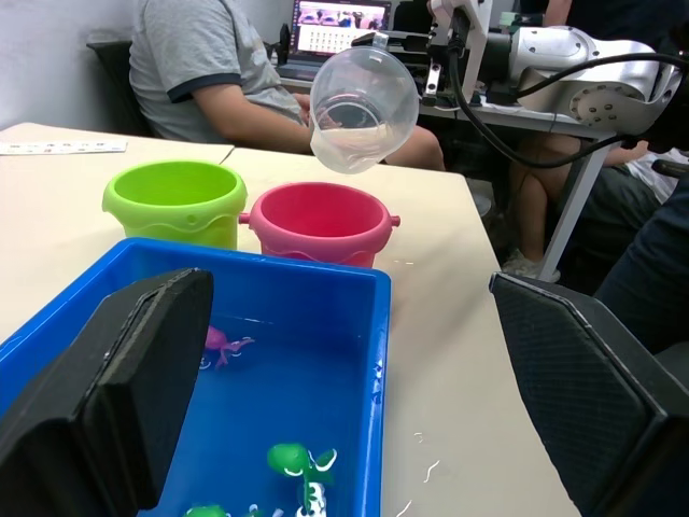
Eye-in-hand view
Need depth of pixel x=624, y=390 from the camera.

Roughly 2.3 inches from the viewpoint.

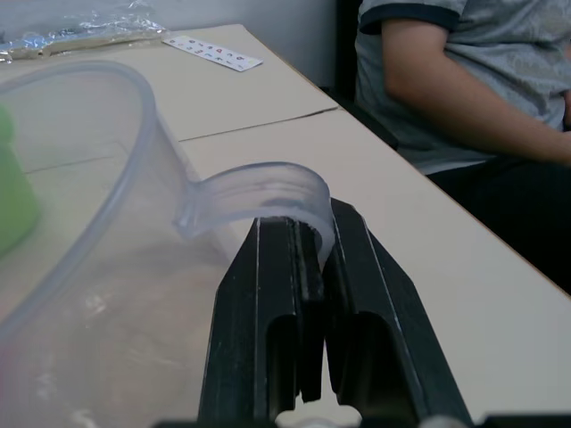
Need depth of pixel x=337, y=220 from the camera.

Roughly 2.8 inches from the viewpoint.

